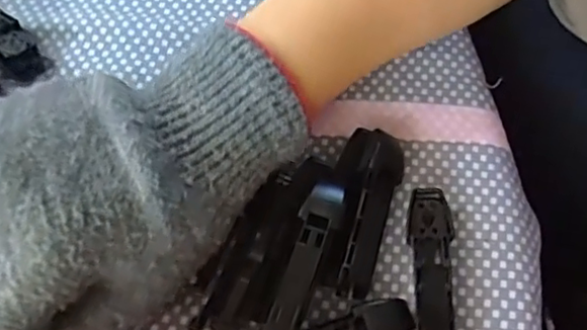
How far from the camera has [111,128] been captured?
23.1cm

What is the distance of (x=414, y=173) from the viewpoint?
28.0cm

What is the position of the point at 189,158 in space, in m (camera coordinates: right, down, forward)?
(-0.035, -0.003, 0.234)

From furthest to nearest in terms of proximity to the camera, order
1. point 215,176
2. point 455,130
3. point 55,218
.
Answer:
point 455,130
point 215,176
point 55,218

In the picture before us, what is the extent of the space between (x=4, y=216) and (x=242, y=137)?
78mm

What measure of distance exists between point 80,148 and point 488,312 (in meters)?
0.163

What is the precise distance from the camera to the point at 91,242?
8.48 inches

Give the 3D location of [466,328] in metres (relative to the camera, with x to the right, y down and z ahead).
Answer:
(0.068, 0.064, 0.253)

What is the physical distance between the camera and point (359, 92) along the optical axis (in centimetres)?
29.7

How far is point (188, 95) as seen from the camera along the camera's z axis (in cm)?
24.2

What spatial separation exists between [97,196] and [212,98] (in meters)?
0.052

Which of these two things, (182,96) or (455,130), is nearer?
(182,96)

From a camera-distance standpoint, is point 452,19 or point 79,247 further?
point 452,19

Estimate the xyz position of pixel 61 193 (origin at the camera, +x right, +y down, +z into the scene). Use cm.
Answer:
(-7.1, 0.8, 21.6)

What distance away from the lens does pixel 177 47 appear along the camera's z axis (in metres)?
0.316

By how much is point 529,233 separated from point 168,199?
15.0 centimetres

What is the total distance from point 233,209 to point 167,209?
1.17 inches

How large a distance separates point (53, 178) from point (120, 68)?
10.8cm

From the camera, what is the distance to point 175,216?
0.226 metres

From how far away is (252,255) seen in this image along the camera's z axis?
275 millimetres

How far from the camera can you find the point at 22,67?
0.317 metres

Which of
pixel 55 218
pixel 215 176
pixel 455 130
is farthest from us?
pixel 455 130

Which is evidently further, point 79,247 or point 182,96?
point 182,96
